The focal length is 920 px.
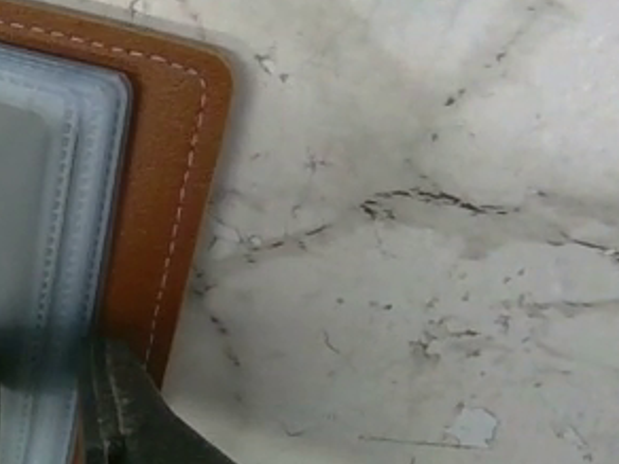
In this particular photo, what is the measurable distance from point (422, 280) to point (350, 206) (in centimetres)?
1.5

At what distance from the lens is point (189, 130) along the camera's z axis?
0.426ft

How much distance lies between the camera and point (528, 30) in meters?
0.123

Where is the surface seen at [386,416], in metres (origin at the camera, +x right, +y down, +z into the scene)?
(0.011, 0.029, 0.150)

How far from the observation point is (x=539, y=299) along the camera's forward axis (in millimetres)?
138

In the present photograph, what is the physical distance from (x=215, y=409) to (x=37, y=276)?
39 millimetres

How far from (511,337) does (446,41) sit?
4.4cm

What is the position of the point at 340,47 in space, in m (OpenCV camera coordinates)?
(0.003, -0.024, 0.126)

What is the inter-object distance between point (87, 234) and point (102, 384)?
0.028 m

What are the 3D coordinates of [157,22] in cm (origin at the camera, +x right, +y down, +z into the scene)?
(-2.1, -2.9, 12.7)

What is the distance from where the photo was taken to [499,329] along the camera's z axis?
0.141 m

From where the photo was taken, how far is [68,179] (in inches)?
5.16

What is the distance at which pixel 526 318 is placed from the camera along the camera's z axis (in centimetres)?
14.0

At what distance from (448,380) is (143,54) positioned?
6.7cm

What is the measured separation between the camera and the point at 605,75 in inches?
4.89

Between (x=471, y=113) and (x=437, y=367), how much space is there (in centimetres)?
4.0

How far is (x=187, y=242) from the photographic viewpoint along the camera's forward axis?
13.6 centimetres

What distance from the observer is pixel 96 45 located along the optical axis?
4.99 inches
